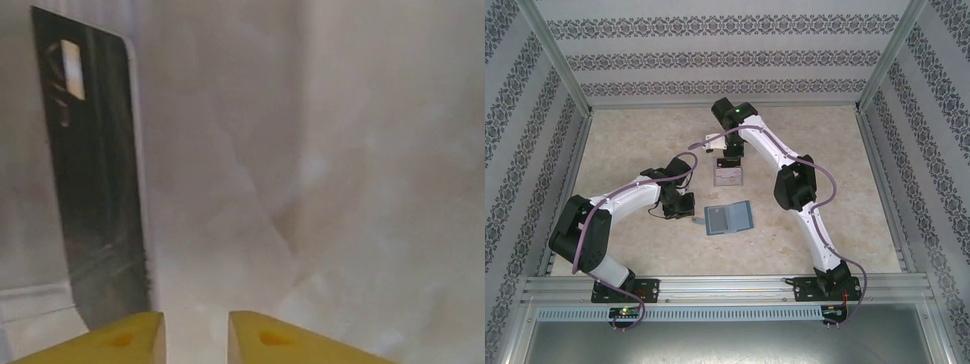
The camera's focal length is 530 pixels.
Estimate depth: the spot at pixel column 30, row 251.
1. 0.161 metres
2. 0.226 metres
3. 0.317 metres
4. 0.115 metres
1. 0.161 metres
Could you tell me how far apart the spot at pixel column 372, row 243 and the spot at pixel column 437, row 82 really are?
1. 0.060 metres
2. 0.113 metres
1. 0.060 metres
which of the spot at pixel column 405, row 361 and the spot at pixel column 437, row 82 does the camera see from farther away
1. the spot at pixel column 437, row 82
2. the spot at pixel column 405, row 361
2. the spot at pixel column 405, row 361
depth from camera for the spot at pixel column 416, row 58
1. 0.166 metres
2. 0.345 metres
1. 0.166 metres
